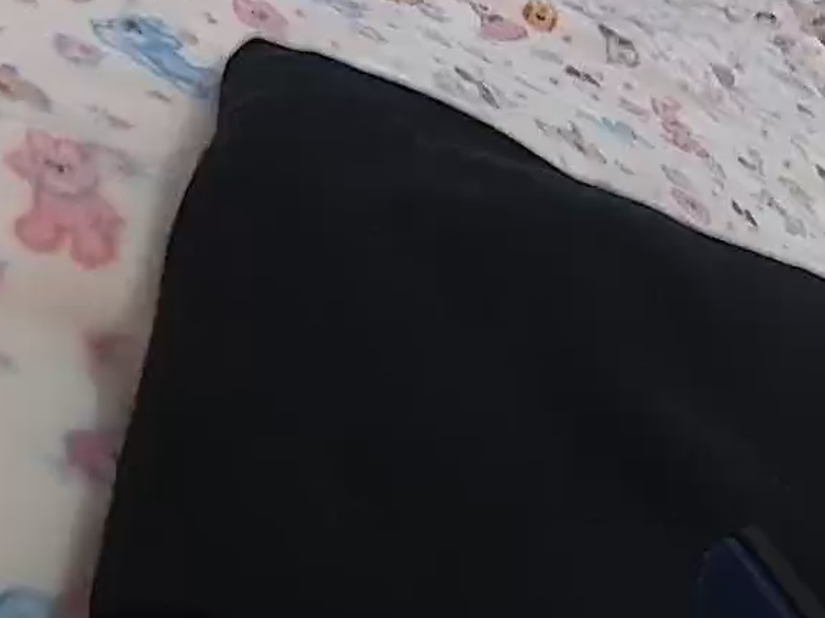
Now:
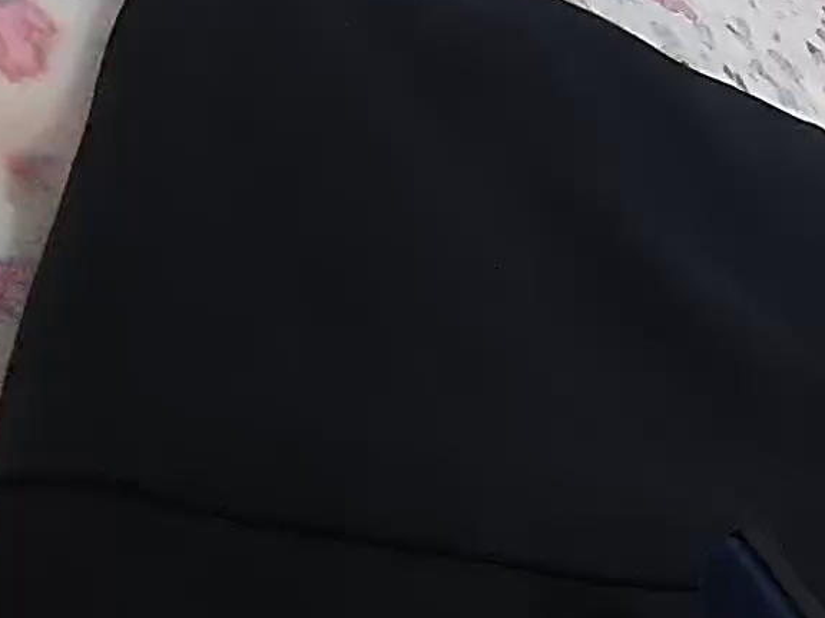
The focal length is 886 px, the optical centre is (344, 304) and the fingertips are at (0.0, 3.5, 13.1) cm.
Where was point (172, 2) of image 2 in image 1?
[224, 201]
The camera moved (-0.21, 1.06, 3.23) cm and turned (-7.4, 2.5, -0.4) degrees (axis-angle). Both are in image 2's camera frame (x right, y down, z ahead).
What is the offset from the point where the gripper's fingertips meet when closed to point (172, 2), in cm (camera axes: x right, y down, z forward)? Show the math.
In image 1: (224, 201)
Lens distortion: too large to triangulate
Depth by eye: about 17.2 cm
Right of the camera: about -3.5 cm
Down from the camera: about -6.2 cm
Offset = (right, down, depth) - fingertips = (-3.5, -6.2, 17.2) - (0.0, 3.5, 13.1) = (-3.5, -9.7, 4.1) cm
Between the fingers? no
